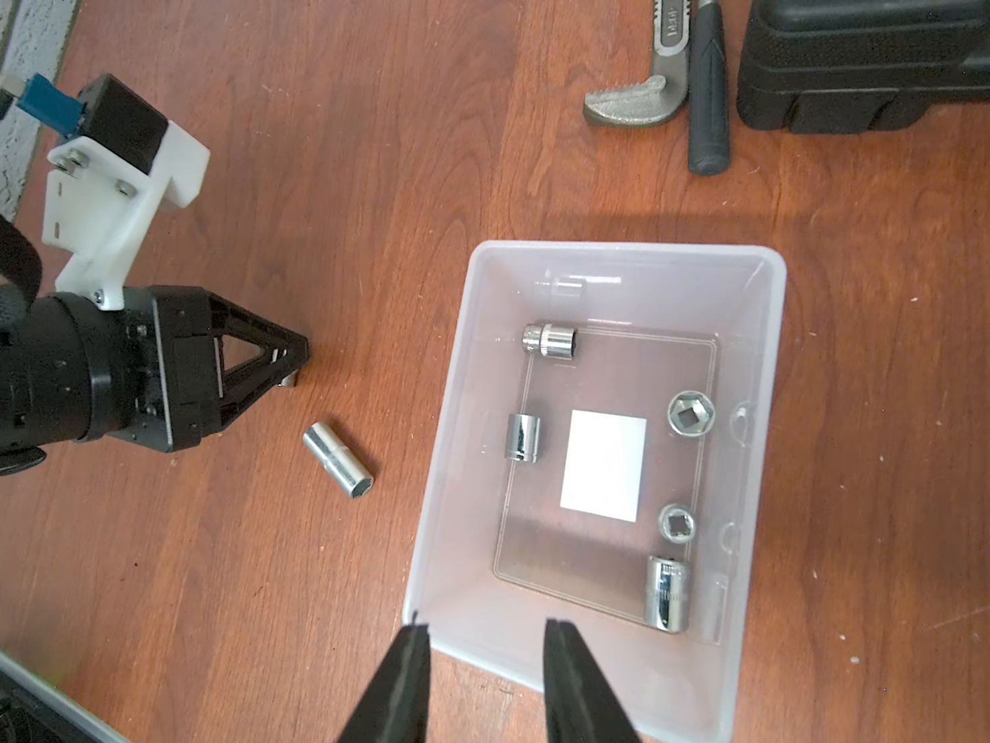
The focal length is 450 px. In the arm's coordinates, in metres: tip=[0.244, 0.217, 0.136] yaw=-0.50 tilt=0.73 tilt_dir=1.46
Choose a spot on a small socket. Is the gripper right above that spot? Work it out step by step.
Small socket: at (549, 339)
Where the gripper would land: (580, 567)
Offset right in the picture ~ -0.010 m
Offset up in the picture ~ 0.100 m
Picture right, in the arm's axes = (cos(yaw), sin(yaw)) = (cos(-0.50), sin(-0.50)) = (0.878, -0.479)
Picture up, in the arm's axes = (-sin(yaw), cos(yaw)) = (0.479, 0.878)
Move = offset right * picture right + offset up * picture up = -0.010 * (0.878, -0.479) + 0.100 * (0.479, 0.878) = (0.039, 0.093) m
Target = tip + move = (0.244, 0.217) + (0.039, 0.093) = (0.283, 0.310) m
Distance to move = sqrt(0.039**2 + 0.093**2) = 0.101 m
Lined up (within 0.02 m)? 0.101 >= 0.02, so no
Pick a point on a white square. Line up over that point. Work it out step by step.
White square: at (607, 437)
Where the gripper would land: (580, 567)
Offset right in the picture ~ 0.014 m
Offset up in the picture ~ 0.057 m
Picture right, in the arm's axes = (cos(yaw), sin(yaw)) = (cos(-0.50), sin(-0.50)) = (0.878, -0.479)
Picture up, in the arm's axes = (-sin(yaw), cos(yaw)) = (0.479, 0.878)
Move = offset right * picture right + offset up * picture up = 0.014 * (0.878, -0.479) + 0.057 * (0.479, 0.878) = (0.040, 0.043) m
Target = tip + move = (0.244, 0.217) + (0.040, 0.043) = (0.284, 0.260) m
Distance to move = sqrt(0.040**2 + 0.043**2) = 0.059 m
Already lined up (within 0.02 m)? 0.059 >= 0.02, so no
